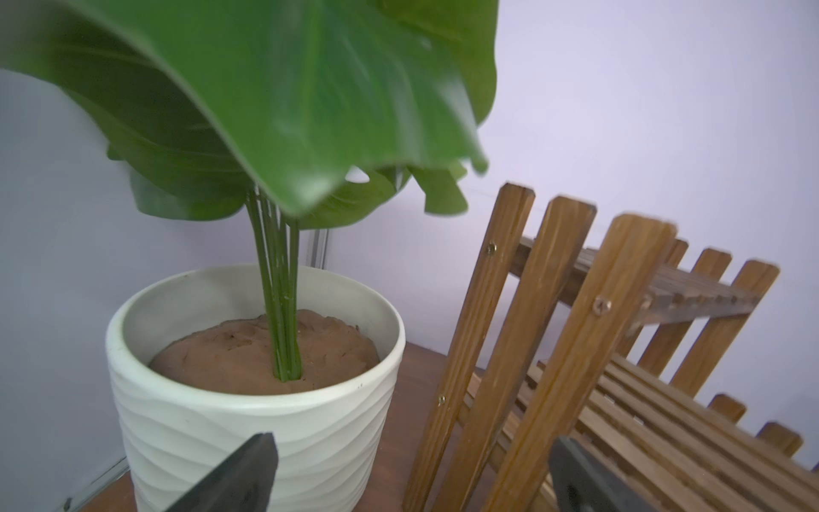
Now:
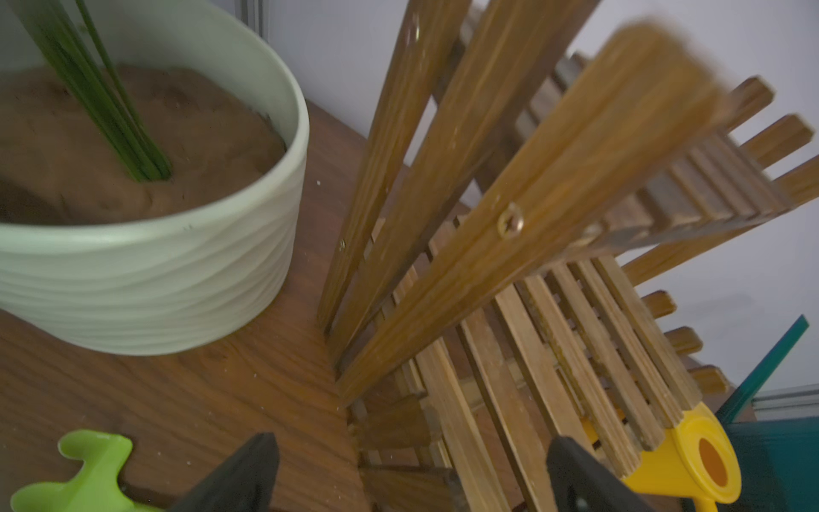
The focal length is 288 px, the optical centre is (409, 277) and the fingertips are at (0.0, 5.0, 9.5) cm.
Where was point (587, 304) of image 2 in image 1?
[665, 419]
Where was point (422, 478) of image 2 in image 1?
out of view
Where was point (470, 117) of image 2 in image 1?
[548, 270]
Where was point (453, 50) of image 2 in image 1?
[518, 250]
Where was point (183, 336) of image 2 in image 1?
out of view
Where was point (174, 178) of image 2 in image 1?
[304, 377]
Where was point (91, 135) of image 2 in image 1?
[257, 357]
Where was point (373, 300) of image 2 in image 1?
[491, 430]
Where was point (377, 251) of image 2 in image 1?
[488, 381]
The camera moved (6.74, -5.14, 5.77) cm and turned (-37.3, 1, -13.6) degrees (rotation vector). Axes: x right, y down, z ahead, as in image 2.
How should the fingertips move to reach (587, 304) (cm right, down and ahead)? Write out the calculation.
In image 1: (665, 419)
Lens distortion: small, but non-square pixels can throw off triangulation
Estimated depth ≈ 25.9 cm
Right of the camera ≈ 16.0 cm
Down from the camera ≈ 2.2 cm
Offset = (right, down, depth) - fingertips = (16.0, 2.2, 25.9) - (0.0, 5.0, 9.5) = (16.0, -2.8, 16.4) cm
Would closing now pinch that exact spot? no
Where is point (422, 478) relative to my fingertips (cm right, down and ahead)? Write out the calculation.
In image 1: out of view, so can't triangulate
Estimated depth ≈ 16.4 cm
Right of the camera ≈ 0.7 cm
Down from the camera ≈ 10.7 cm
Offset = (right, down, depth) - fingertips = (0.7, 10.7, 16.4) - (0.0, 5.0, 9.5) = (0.7, 5.7, 6.9) cm
Would closing now pinch that exact spot? no
